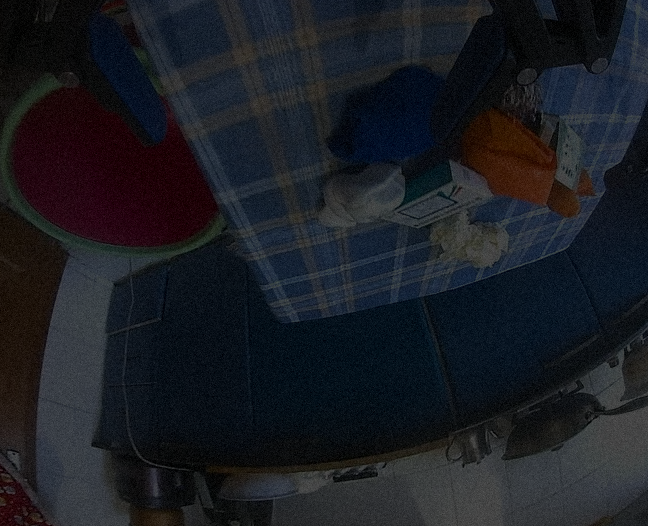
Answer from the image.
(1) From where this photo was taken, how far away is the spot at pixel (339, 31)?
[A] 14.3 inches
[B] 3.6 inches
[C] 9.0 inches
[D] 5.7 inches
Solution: D
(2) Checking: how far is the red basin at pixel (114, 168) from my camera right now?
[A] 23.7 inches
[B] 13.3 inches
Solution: B
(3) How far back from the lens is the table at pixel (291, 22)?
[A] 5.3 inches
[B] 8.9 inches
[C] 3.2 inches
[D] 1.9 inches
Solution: A
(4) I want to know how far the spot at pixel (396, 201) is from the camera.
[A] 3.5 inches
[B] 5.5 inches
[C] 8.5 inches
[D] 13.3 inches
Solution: C
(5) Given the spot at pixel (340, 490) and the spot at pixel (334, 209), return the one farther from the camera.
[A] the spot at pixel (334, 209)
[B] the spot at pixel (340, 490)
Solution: B
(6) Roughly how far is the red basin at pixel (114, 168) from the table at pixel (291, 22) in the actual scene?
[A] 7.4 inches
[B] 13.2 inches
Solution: B
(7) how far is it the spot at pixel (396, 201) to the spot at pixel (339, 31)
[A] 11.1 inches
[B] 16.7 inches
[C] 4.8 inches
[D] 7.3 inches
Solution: C
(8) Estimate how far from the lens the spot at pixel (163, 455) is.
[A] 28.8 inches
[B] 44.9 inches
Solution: A
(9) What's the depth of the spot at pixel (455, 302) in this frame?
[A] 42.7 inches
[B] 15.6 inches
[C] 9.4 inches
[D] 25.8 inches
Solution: D
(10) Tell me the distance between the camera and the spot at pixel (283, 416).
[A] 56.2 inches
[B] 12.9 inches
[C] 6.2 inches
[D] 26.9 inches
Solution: D
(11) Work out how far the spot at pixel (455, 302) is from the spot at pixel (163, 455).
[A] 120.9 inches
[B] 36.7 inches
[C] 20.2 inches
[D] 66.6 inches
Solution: B
